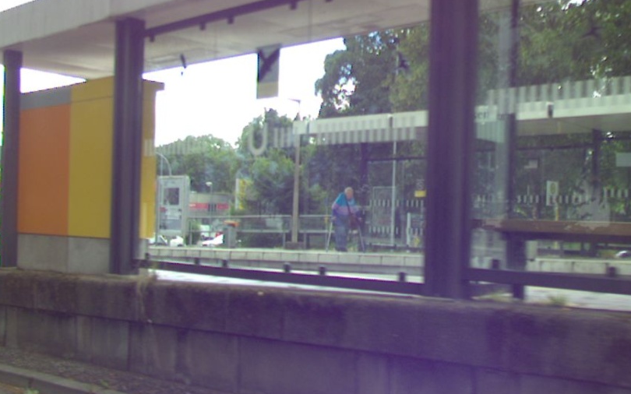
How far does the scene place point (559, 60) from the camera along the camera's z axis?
26224 mm

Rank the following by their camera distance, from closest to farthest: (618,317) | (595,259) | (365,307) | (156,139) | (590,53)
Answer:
(618,317) → (365,307) → (156,139) → (595,259) → (590,53)

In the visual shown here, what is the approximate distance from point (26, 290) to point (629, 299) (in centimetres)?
588

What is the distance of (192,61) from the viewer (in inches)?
362

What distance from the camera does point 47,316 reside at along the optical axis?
7.93 meters

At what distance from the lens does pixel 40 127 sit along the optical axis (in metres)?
8.46

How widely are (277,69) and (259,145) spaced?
0.61 metres

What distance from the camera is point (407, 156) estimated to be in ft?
112

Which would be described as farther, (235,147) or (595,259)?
(595,259)

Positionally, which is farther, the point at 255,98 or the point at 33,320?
the point at 33,320

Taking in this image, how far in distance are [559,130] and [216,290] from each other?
1124cm

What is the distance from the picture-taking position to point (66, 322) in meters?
7.66

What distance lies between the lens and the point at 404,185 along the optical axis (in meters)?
36.7

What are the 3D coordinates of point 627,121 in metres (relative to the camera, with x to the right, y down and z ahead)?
(1.66, -0.39, 4.12)

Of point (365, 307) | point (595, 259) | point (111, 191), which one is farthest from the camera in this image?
point (595, 259)

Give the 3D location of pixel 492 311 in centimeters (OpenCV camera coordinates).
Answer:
(101, 64, 440)

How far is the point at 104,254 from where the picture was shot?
7566 mm

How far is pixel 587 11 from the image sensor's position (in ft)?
13.9

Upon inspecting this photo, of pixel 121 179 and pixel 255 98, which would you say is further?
pixel 121 179

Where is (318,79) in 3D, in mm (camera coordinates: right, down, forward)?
(174, -6213, 42624)

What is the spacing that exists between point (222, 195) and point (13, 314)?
3.27 meters

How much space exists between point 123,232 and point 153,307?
3.22ft

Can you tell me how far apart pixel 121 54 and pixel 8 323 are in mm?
3131
